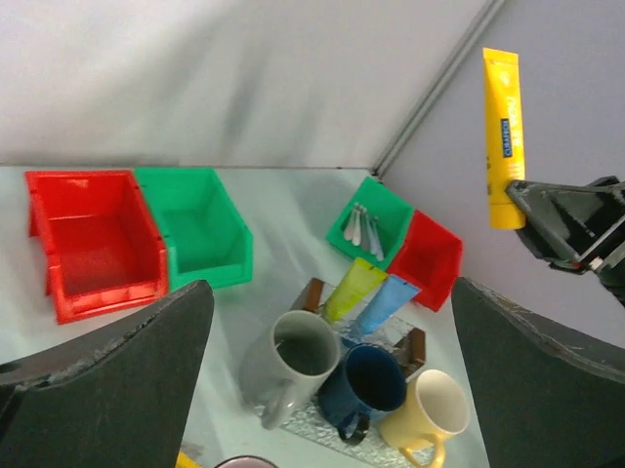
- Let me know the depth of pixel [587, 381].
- About 2.6 inches.
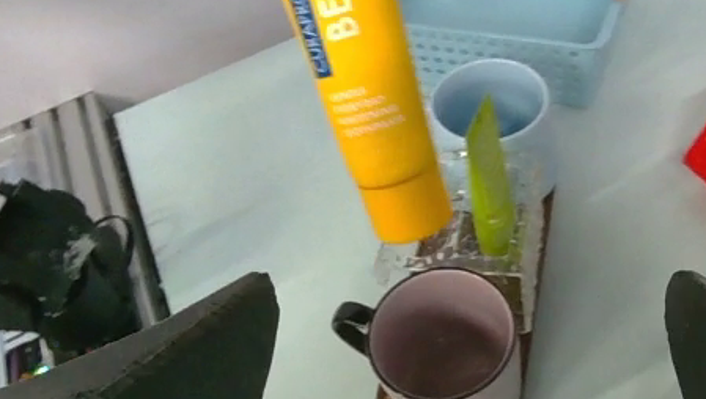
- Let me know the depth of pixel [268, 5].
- About 31.7 inches.
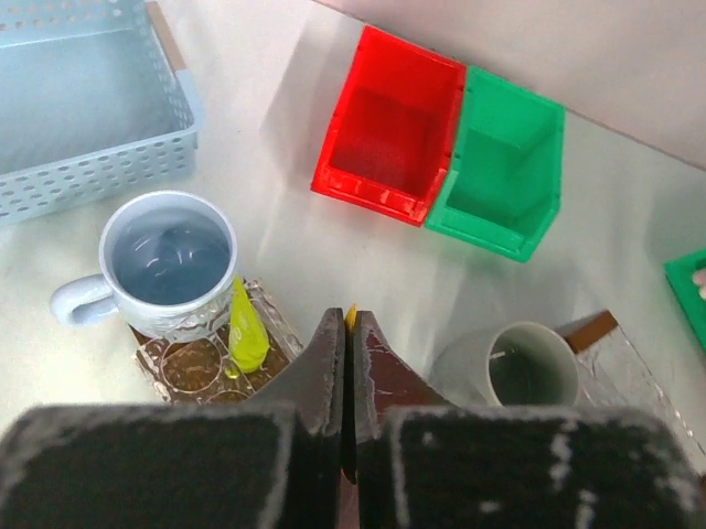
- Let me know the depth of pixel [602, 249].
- About 22.8 inches.
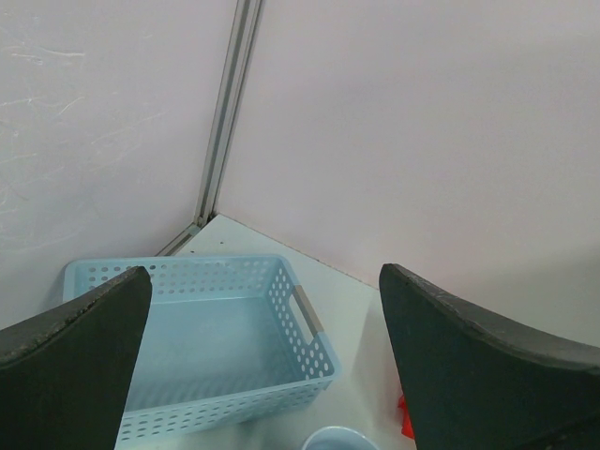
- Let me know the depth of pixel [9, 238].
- About 14.5 inches.
